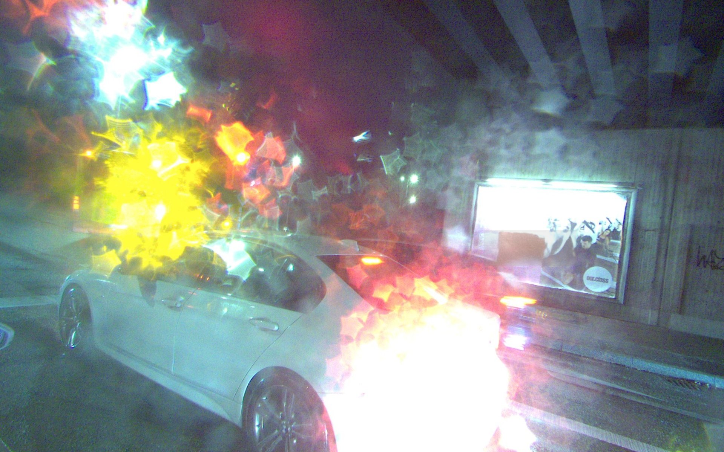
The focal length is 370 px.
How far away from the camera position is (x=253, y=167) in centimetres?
1226

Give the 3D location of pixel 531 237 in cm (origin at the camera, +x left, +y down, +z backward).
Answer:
(-455, 2, -1007)

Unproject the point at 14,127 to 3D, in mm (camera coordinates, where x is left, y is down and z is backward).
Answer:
(47811, -14282, -51012)

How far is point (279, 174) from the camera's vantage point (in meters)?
67.2

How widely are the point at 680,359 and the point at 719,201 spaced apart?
4391 millimetres

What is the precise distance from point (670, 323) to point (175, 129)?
61292 millimetres

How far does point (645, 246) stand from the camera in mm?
8956

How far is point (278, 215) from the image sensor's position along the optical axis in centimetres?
6606

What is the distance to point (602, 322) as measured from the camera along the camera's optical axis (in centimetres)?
878

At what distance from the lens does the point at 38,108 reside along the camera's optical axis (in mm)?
54512

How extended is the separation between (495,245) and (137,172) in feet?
37.6

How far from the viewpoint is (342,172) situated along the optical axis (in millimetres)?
30666

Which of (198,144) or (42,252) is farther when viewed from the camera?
(198,144)

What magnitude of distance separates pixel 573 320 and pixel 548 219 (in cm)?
263

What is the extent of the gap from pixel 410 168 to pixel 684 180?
91.9ft

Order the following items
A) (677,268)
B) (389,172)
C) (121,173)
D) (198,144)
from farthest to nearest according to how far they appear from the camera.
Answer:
1. (198,144)
2. (389,172)
3. (121,173)
4. (677,268)

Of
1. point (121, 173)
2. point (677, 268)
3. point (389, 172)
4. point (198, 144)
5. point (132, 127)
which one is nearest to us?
point (677, 268)

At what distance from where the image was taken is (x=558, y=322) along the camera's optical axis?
26.3ft

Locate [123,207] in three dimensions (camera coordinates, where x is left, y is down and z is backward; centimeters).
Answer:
(777, -88, -1205)

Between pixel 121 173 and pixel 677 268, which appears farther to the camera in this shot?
pixel 121 173

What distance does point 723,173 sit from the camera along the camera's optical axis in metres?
8.31

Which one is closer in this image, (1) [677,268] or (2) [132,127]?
(1) [677,268]

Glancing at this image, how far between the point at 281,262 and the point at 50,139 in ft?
184
